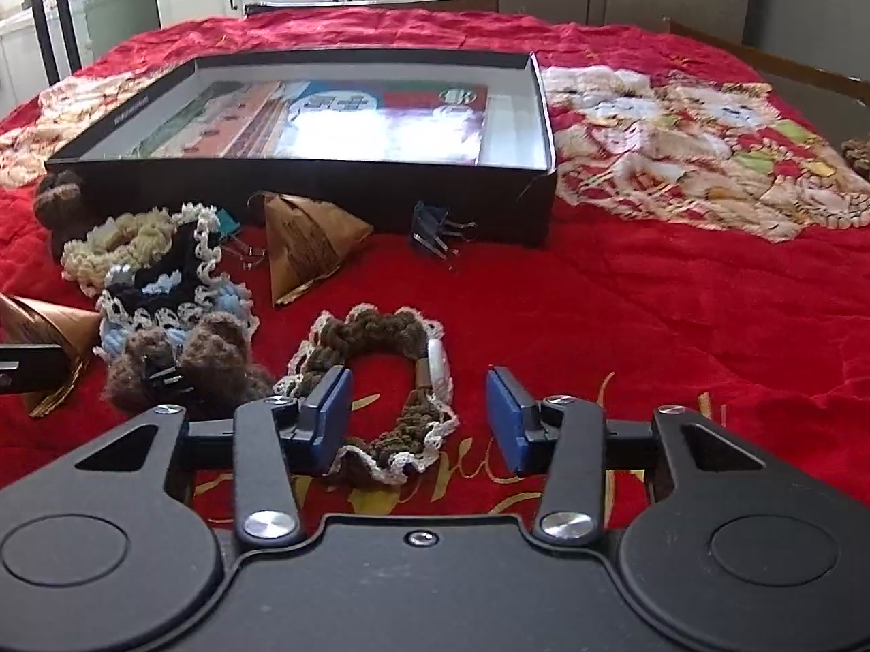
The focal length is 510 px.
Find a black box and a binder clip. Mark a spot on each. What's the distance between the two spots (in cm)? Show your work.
Black box: at (505, 192), depth ~ 23.3 cm
Binder clip: at (432, 229), depth ~ 23.7 cm
Difference across the image ~ 3.8 cm
Depth difference = 23.7 - 23.3 = 0.4 cm
Total distance = sqrt(difference across the image**2 + depth difference**2) = sqrt(3.8**2 + 0.4**2) = 3.8 cm
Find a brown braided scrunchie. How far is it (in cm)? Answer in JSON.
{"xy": [410, 444], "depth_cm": 15.1}
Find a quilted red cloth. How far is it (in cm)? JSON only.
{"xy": [826, 346], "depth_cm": 18.4}
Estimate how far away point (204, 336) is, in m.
0.141
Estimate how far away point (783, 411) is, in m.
0.155
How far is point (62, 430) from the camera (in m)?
0.157
